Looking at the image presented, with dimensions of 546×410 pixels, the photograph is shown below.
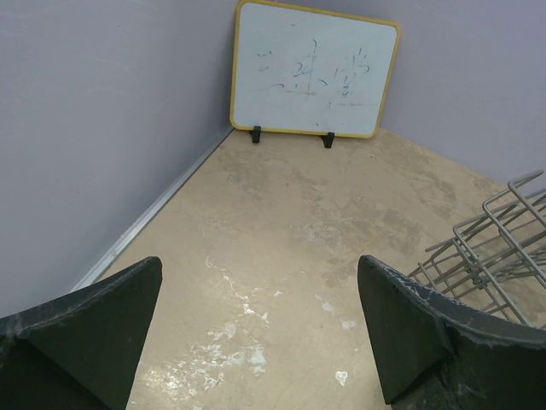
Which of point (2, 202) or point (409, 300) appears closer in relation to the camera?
point (409, 300)

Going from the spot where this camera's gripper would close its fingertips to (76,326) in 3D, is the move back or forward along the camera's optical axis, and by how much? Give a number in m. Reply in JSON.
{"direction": "back", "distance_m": 0.063}

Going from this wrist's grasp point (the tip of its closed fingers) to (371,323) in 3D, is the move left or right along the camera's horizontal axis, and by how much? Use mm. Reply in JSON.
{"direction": "right", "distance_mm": 45}

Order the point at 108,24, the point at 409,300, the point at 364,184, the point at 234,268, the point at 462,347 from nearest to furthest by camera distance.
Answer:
the point at 462,347 < the point at 409,300 < the point at 108,24 < the point at 234,268 < the point at 364,184

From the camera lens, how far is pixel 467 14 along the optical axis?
544mm

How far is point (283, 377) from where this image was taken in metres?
0.407

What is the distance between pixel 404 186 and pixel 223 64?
405mm

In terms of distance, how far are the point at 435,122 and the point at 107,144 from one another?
2.022ft

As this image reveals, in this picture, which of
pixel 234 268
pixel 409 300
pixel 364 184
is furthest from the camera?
pixel 364 184

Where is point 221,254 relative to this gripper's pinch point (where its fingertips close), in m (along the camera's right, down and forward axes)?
(-0.074, 0.043, 0.340)

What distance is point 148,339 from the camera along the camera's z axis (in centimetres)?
40.3

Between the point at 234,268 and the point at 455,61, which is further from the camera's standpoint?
the point at 455,61

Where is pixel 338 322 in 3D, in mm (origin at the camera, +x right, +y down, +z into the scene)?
(85, 159, 461)

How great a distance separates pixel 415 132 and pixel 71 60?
643mm

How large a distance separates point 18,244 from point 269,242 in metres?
0.311

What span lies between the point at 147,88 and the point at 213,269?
257mm

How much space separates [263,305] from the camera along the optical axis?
0.454 metres

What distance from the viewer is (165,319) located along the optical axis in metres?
0.420

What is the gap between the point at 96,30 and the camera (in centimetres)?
32.0

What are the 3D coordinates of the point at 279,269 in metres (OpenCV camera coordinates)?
(0.003, 0.091, 0.490)

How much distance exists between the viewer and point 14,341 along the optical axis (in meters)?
0.065

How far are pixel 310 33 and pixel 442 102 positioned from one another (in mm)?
298

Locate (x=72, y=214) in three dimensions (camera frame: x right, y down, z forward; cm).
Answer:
(-24.7, 0.8, 39.7)

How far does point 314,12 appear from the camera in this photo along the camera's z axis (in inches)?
21.91

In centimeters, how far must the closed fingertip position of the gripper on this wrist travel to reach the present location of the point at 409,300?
7.2

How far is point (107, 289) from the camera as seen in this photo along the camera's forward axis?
4.03 inches
